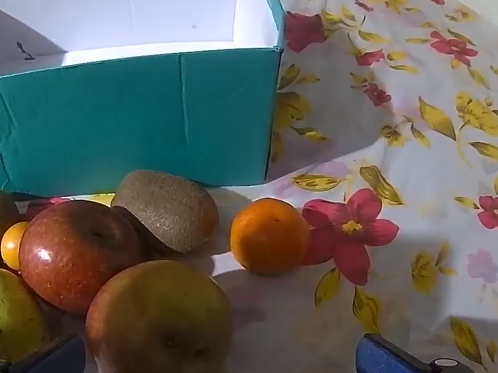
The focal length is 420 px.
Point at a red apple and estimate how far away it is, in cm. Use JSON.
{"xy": [75, 245], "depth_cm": 19.0}
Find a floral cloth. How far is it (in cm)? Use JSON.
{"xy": [478, 225], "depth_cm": 26.9}
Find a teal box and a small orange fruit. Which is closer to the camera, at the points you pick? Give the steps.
Teal box: at (63, 76), depth: about 19.2 cm
Small orange fruit: at (270, 235), depth: about 22.6 cm
Depths: 19.2 < 22.6
Closer: teal box
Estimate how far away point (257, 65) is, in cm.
20.3
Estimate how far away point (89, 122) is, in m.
0.221
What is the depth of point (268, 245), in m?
0.227
